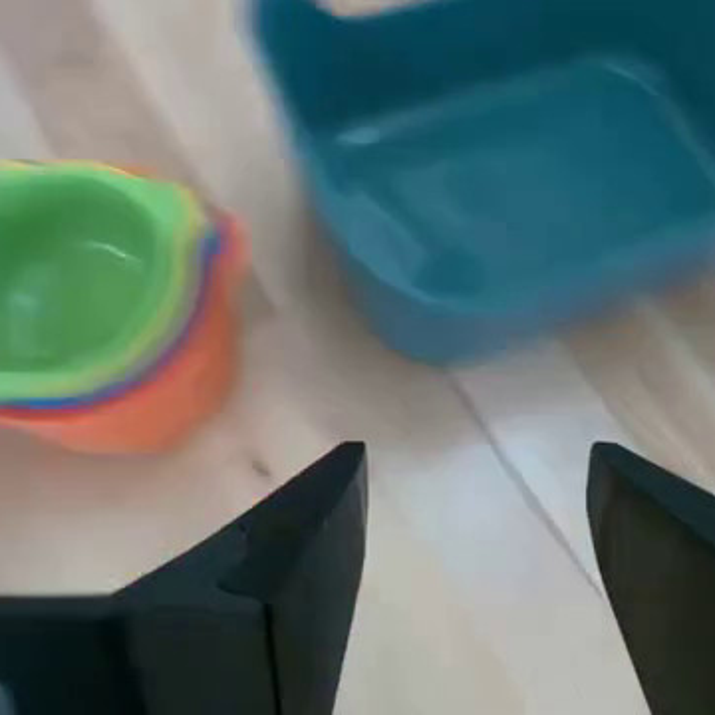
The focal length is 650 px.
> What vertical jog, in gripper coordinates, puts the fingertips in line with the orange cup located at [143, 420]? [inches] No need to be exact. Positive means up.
-1
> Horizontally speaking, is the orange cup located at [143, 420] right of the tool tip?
no
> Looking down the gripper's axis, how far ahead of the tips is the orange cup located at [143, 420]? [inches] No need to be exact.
3
